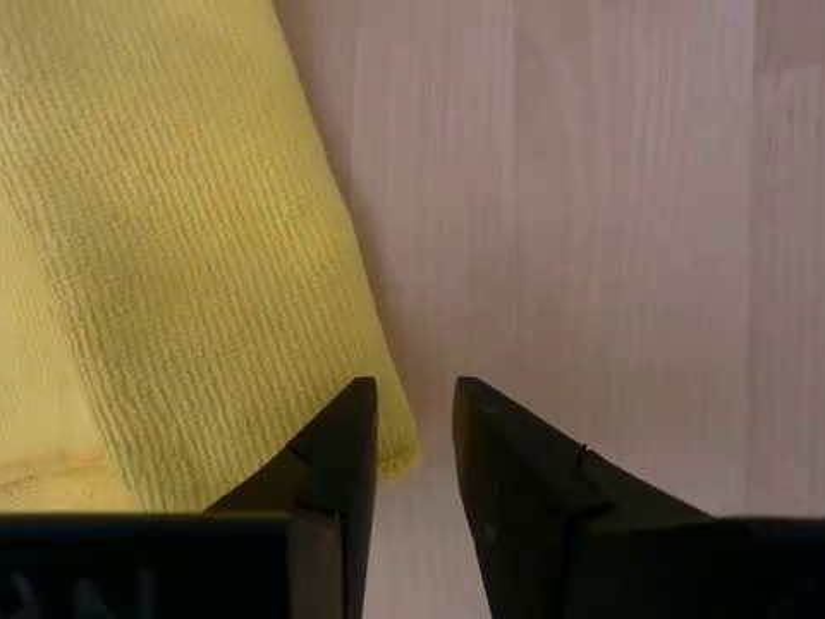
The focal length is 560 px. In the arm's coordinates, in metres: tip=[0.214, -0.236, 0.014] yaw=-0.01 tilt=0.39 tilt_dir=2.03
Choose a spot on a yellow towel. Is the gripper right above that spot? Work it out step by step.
Yellow towel: at (91, 318)
Going straight down, the gripper lands at: (419, 395)
Offset right in the image ≈ -0.057 m
Offset up in the image ≈ 0.018 m
Image right, in the arm's axes = (cos(yaw), sin(yaw)) = (cos(-0.01), sin(-0.01)) = (1.000, -0.010)
Image up, in the arm's axes = (-sin(yaw), cos(yaw)) = (0.010, 1.000)
Move = offset right * image right + offset up * image up = -0.057 * (1.000, -0.010) + 0.018 * (0.010, 1.000) = (-0.057, 0.019) m
Target = tip + move = (0.214, -0.236) + (-0.057, 0.019) = (0.157, -0.217) m
Length of the move = sqrt((-0.057)^2 + 0.019^2) = 0.060 m
Lined up (within 0.02 m)? 0.060 >= 0.02, so no
